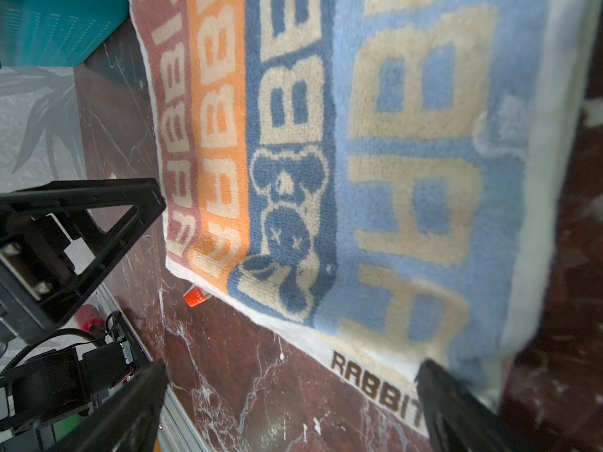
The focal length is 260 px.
If the end effector travels 60 cm straight along where it's pointed, does it stop short of the teal basket at (52, 33)?
Answer:
No
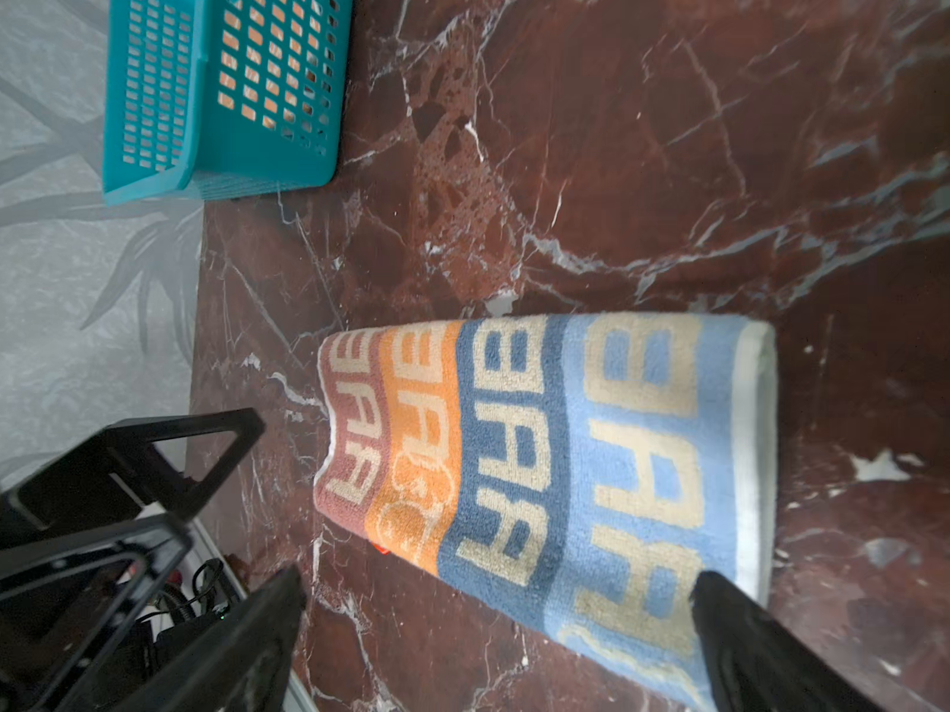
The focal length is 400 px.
If the end effector travels 10 cm straight along where it's pointed, does it stop short of the cloth at (551, 455)?
Answer:
No
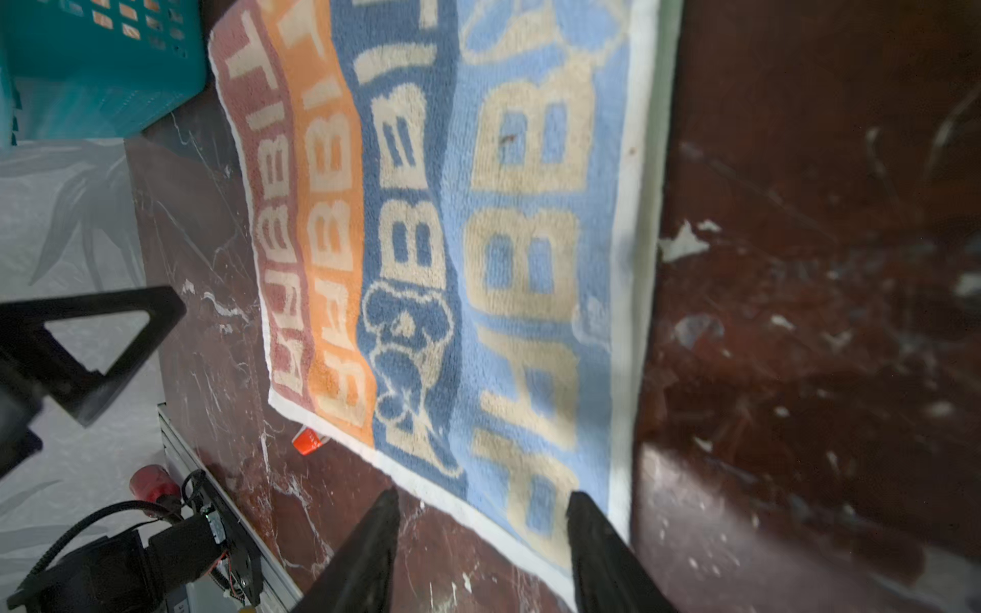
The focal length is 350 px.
If the end effector travels 40 cm straight along where it's pointed, does it stop short of the teal basket at (103, 67)?
Answer:
No
